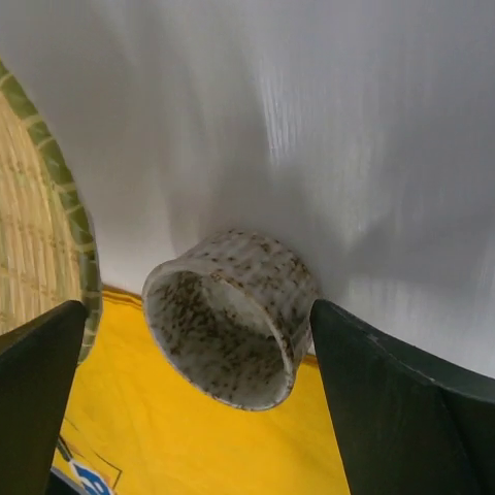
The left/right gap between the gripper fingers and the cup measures 13 millimetres to the right.
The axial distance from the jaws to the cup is 20 millimetres.
